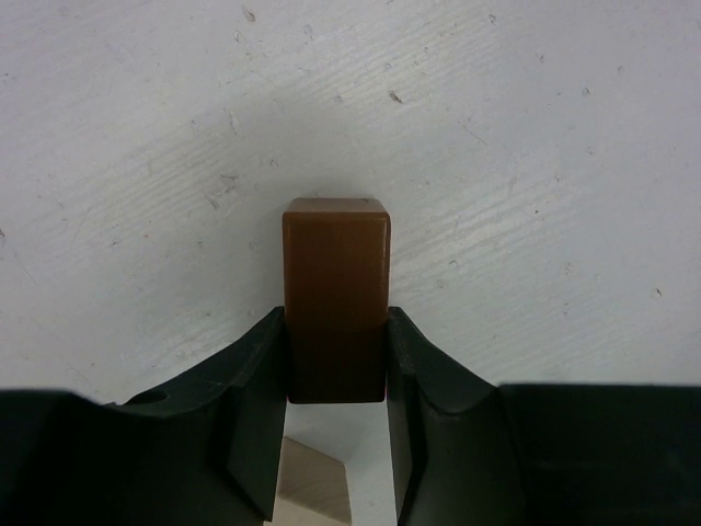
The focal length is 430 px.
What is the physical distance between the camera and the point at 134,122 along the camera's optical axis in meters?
0.134

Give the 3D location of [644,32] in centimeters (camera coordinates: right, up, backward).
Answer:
(9.8, 8.0, -14.4)

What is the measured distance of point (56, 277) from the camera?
0.473 ft

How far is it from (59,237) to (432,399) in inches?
5.36

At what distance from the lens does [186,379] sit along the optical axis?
0.085 meters

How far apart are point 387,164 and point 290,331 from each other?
0.212 feet

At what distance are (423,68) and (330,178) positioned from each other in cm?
4.7

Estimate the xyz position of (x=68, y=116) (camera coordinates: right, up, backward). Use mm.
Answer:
(-90, 47, -131)

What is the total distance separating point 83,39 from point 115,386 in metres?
0.117

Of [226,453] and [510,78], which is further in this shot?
[510,78]

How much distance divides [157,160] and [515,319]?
14.3 cm

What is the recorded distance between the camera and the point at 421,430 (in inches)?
2.84

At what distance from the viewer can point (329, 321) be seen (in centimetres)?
12.7

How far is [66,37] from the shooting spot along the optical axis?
0.412 feet

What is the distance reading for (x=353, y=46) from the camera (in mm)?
135

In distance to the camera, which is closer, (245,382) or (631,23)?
(245,382)

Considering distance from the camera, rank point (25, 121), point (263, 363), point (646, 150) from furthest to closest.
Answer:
point (646, 150) → point (25, 121) → point (263, 363)

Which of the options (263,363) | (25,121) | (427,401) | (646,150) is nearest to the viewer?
(427,401)

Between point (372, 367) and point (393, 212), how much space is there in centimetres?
5.5

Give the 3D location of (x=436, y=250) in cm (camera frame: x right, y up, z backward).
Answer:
(2.9, 0.6, -15.7)

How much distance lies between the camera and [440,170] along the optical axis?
0.149 metres

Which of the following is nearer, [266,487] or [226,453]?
[226,453]

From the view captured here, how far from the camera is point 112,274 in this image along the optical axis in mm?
146
